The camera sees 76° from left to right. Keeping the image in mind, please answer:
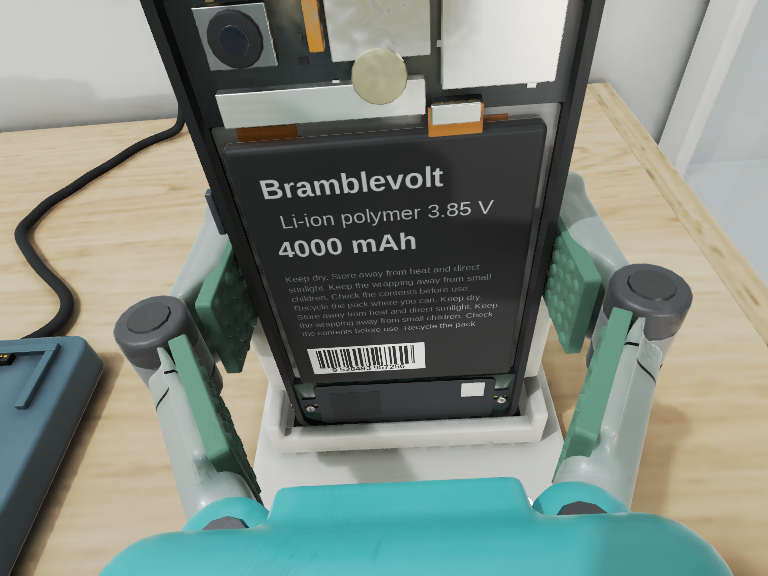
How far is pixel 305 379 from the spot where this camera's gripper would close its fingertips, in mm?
51

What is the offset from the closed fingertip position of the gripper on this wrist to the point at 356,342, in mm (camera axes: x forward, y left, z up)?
(0, 10, -30)

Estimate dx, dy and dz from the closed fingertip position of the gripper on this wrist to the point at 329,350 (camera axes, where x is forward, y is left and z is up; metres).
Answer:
(0.003, 0.018, -0.032)

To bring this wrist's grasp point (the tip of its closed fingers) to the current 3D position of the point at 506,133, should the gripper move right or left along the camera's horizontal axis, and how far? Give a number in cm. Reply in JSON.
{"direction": "right", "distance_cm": 2.0}

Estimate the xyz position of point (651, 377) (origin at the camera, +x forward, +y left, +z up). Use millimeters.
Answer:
(91, -49, -16)

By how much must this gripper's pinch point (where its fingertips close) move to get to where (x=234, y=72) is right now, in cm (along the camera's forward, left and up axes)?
(-4.7, 3.0, 2.4)

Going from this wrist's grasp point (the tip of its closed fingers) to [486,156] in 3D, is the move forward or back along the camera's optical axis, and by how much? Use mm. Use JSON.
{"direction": "back", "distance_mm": 39}

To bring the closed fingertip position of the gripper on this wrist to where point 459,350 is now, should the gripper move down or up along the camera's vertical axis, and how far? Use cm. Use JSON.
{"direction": "down", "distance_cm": 3.2}

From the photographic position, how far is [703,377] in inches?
7.76

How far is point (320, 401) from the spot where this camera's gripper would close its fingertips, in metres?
0.061

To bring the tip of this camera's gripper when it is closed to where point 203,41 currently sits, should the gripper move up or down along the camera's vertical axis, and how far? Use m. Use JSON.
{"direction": "up", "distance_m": 0.027}

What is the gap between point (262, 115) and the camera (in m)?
0.091

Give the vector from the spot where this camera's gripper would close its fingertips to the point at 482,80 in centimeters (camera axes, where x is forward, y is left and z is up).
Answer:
(-4.9, -1.5, 2.2)

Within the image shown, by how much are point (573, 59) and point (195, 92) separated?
69mm

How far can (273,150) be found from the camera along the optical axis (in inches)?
3.74

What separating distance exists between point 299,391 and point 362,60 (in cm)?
10.5

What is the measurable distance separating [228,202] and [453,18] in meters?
0.057

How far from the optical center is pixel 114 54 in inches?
14.29

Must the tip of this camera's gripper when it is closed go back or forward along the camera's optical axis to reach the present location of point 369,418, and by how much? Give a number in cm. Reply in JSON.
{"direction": "forward", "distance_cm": 3.1}

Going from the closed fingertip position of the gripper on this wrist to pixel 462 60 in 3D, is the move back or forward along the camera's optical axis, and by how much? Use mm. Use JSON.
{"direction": "back", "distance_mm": 51}
